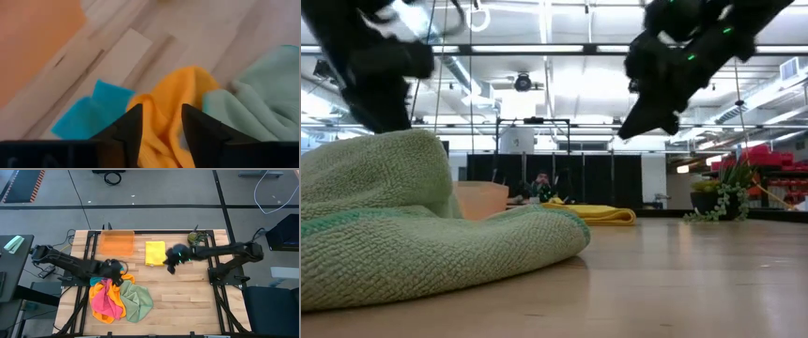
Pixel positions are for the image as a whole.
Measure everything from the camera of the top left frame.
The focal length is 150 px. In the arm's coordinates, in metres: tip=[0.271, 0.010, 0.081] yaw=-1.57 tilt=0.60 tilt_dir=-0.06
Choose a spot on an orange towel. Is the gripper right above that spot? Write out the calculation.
Orange towel: pixel (161, 117)
Where the gripper would land: (157, 116)
Error right in the image ≈ 0.004 m
Error up in the image ≈ 0.000 m
Image right, in the arm's axes = (cos(yaw), sin(yaw)) = (cos(-1.57), sin(-1.57)) = (0.001, -1.000)
Image up, in the arm's axes = (-sin(yaw), cos(yaw)) = (1.000, 0.001)
Move = error right · image right + error up · image up = 0.004 · (0.001, -1.000) + 0.000 · (1.000, 0.001) = (0.000, -0.004) m
Goal = tip + move = (0.271, 0.010) + (0.000, -0.004) = (0.271, 0.006) m
Length of the move = √(0.000² + (-0.004)²) = 0.004 m
Lined up (within 0.02 m)? 0.004 < 0.02, so yes
